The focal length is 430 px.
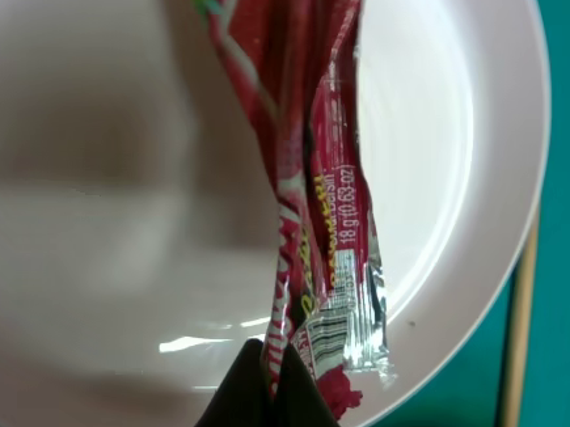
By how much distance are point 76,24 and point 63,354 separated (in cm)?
9.3

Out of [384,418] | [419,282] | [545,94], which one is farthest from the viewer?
[384,418]

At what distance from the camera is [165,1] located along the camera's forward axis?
0.361 feet

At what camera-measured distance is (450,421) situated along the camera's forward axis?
18.9 cm

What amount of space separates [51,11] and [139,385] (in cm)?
11.1

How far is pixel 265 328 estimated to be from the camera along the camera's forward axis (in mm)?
146

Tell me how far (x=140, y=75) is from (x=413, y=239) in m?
0.102

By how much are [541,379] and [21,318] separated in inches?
8.39

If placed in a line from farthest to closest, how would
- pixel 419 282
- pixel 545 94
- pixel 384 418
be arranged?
pixel 384 418, pixel 419 282, pixel 545 94

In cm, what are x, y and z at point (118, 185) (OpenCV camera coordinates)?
(-4.7, -0.8, 12.0)

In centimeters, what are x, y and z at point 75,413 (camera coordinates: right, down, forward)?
(-6.4, 6.1, 12.7)

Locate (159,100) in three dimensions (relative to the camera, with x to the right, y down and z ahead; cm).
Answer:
(-3.5, -3.2, 11.7)

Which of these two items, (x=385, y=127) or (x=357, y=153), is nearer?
(x=357, y=153)

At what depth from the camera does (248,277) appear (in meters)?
0.139

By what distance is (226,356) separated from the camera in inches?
5.68

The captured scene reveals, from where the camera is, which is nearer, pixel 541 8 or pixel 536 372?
pixel 541 8

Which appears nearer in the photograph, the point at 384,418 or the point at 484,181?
the point at 484,181

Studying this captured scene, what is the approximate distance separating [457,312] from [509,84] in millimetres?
76

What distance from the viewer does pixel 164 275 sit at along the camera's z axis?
0.428 feet

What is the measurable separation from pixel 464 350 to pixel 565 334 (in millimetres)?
53

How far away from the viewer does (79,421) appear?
0.127 metres

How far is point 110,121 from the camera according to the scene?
0.114 m

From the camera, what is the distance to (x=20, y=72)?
0.340 ft
